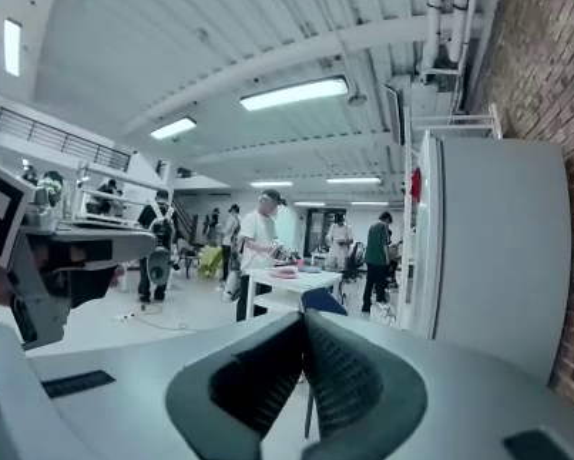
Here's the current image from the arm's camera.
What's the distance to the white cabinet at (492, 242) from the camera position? 0.55 m
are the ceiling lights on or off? the ceiling lights are on.
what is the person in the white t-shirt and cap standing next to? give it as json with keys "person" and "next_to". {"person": "person in white t-shirt and cap", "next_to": "white table"}
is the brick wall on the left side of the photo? no, it's on the right
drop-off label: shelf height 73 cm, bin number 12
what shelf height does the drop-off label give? the label gives a shelf height of 73 cm.
